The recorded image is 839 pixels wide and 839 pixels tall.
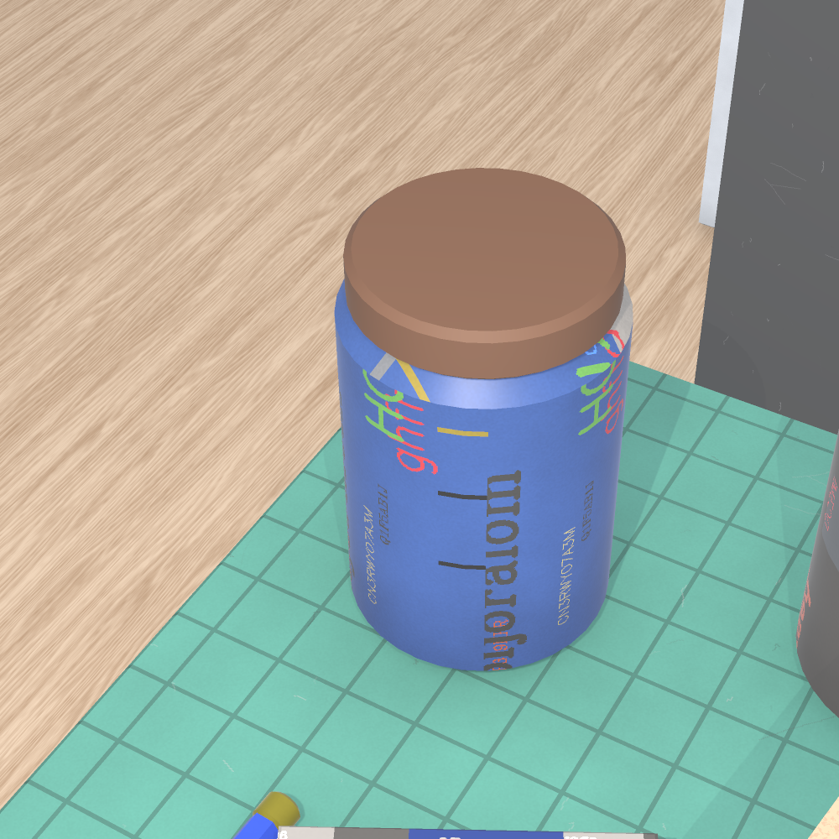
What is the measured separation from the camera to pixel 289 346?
1920 mm

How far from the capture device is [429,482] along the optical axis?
429mm

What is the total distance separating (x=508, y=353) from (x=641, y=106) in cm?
192.5

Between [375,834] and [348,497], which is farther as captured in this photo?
[348,497]

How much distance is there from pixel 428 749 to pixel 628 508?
109mm

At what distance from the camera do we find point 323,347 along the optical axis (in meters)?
1.92

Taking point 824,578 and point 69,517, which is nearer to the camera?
point 824,578

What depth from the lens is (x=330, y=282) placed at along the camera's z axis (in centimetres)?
200.3

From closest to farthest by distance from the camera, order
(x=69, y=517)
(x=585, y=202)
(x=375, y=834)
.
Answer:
(x=375, y=834) < (x=585, y=202) < (x=69, y=517)

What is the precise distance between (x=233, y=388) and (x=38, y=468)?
22.8cm

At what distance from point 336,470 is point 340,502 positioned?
1.4cm

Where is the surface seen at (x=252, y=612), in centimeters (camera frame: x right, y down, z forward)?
(-4.8, 5.6, 50.1)

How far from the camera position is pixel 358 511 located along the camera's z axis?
462 mm

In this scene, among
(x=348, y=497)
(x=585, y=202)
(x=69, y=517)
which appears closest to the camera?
(x=585, y=202)

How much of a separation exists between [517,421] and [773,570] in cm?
13.5

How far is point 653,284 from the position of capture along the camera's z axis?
6.538 ft

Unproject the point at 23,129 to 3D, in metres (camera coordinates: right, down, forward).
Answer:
(-0.517, -0.378, 2.243)

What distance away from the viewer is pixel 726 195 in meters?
0.90

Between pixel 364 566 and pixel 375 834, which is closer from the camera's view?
pixel 375 834

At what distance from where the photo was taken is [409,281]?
1.353ft

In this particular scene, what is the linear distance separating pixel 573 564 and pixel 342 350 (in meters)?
0.09

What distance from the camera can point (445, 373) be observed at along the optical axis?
40.7 centimetres

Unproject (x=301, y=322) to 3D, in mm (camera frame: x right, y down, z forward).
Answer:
(-134, -110, 1950)
